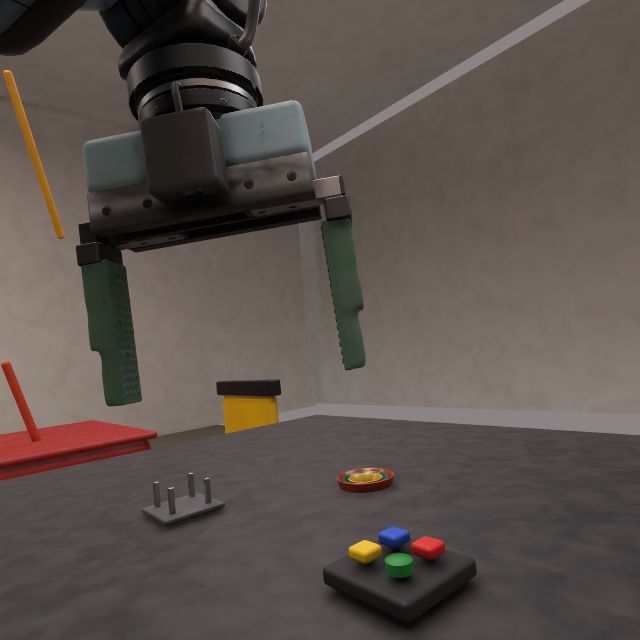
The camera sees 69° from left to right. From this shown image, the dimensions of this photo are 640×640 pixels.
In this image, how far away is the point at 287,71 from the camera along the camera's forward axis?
7.418 m

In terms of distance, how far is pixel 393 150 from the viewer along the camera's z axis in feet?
30.148

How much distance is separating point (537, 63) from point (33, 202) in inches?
320.05

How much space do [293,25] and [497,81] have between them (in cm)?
342.0

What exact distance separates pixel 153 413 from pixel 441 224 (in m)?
6.172

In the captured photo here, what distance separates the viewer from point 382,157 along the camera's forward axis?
30.875 feet

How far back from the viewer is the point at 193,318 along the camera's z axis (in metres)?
9.018

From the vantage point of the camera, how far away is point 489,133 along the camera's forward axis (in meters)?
7.645

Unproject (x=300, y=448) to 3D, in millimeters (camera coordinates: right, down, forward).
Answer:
(-49, 326, 1181)

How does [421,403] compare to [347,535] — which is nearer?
[347,535]

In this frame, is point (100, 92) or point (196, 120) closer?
point (196, 120)

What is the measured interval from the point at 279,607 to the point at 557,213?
24.807 feet

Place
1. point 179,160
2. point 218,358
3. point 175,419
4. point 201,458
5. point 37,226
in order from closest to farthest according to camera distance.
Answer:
1. point 179,160
2. point 201,458
3. point 37,226
4. point 175,419
5. point 218,358

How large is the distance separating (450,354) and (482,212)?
2501 mm

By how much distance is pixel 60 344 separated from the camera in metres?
7.491

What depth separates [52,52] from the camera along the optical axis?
21.231 feet

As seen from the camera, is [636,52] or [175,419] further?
[175,419]

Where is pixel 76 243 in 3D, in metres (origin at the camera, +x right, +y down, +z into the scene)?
(-4.083, -1.283, 7.816)

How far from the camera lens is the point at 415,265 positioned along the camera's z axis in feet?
29.070

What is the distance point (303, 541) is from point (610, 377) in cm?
707.1

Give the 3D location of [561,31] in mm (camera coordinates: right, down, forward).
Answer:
(3499, -4180, 6755)

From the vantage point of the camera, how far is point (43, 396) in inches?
285.71

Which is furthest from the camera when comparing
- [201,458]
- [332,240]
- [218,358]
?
[218,358]
